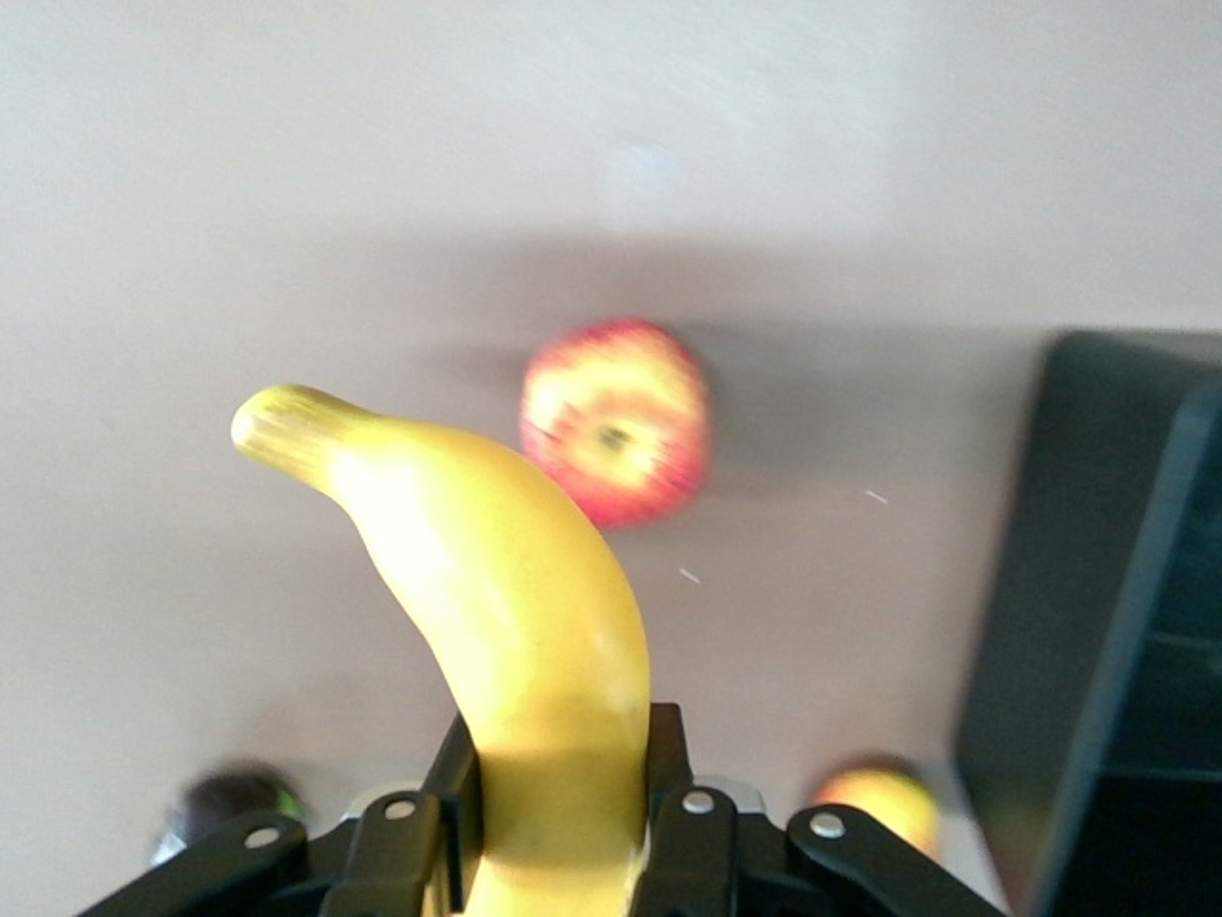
By the rule that equal-sized things look smaller with distance, which of two equal-sized objects at these positions would seem largest, the apple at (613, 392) or the banana?

the banana

Would the banana take up less of the picture if it were relocated to the apple's position?

yes

